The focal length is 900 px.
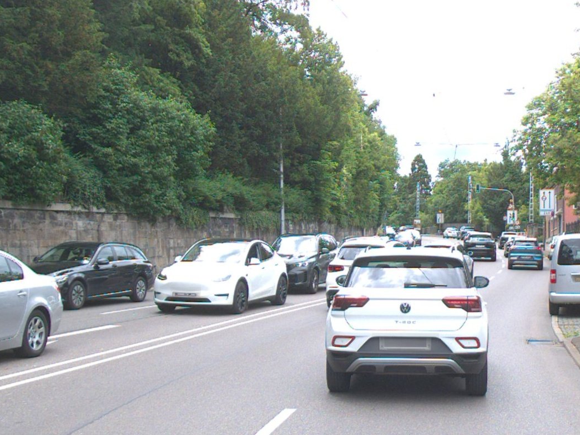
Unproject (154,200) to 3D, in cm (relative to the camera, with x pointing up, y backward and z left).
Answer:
(53, -3050, 446)

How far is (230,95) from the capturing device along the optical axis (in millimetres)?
38151

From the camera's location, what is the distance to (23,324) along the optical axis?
40.2ft

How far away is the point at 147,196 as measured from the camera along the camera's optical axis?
99.6ft

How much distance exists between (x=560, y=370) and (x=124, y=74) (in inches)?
824

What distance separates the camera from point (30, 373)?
11232 millimetres

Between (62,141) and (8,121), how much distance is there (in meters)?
2.42

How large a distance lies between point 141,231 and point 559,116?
963 inches

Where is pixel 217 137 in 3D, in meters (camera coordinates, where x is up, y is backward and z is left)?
(3.13, -37.40, 2.95)

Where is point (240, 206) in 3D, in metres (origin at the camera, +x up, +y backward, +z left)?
(0.43, -39.53, 2.13)

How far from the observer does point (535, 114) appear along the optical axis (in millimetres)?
48991

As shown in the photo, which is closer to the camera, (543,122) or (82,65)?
(82,65)

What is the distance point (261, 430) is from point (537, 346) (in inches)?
314

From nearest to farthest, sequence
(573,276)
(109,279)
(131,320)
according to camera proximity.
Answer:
(131,320) → (573,276) → (109,279)

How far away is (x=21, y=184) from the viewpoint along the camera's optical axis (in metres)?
24.5

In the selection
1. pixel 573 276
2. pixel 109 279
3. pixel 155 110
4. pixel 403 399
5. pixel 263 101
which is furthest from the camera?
pixel 263 101

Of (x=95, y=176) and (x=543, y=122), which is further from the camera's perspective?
(x=543, y=122)

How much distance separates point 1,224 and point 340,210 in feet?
120

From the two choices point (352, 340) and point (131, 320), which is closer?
point (352, 340)

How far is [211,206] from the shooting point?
35733 mm

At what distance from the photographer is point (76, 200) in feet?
89.5

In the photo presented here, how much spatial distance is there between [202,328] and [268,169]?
30381mm

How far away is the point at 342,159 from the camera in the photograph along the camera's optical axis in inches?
2233
